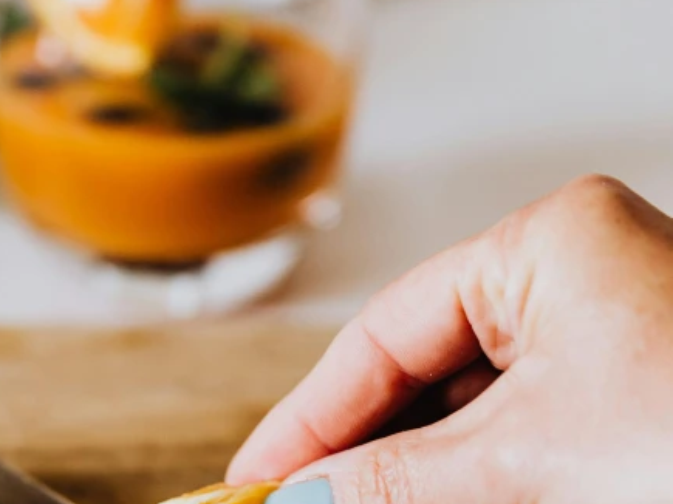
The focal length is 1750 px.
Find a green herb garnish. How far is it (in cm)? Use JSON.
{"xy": [218, 82], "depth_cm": 44.9}
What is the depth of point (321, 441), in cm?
36.4
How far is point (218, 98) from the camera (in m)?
0.44
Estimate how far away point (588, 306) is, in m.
0.31
